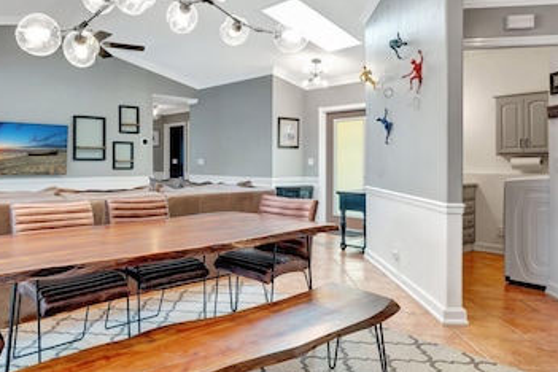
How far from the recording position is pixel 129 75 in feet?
24.6

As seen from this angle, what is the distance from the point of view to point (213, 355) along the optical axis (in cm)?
167

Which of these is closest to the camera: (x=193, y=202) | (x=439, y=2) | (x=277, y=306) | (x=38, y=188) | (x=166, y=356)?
(x=166, y=356)

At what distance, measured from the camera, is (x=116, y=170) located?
7.39 metres

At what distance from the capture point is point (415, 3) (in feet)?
12.5

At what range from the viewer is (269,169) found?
24.4ft

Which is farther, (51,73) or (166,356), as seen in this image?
(51,73)

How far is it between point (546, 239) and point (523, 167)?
5.32 ft

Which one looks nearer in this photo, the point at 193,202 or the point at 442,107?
the point at 442,107

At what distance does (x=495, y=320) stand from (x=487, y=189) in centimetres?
280

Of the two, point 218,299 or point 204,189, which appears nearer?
point 218,299

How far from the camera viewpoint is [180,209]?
405 cm

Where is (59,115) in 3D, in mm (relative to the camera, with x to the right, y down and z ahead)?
(-3322, -1066, 6720)

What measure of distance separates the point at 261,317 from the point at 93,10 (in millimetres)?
2021

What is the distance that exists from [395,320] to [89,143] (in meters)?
5.40

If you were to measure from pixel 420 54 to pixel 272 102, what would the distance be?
379cm

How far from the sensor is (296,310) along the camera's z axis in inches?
87.3

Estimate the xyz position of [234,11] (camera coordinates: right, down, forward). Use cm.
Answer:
(-52, -199, 533)

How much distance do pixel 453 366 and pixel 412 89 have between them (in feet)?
6.76

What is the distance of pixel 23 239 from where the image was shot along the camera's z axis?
2145 mm

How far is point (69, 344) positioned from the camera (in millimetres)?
2675

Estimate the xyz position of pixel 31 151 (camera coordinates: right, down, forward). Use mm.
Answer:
(-3611, -490, 6422)

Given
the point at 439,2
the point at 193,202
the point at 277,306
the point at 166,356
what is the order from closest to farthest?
1. the point at 166,356
2. the point at 277,306
3. the point at 439,2
4. the point at 193,202
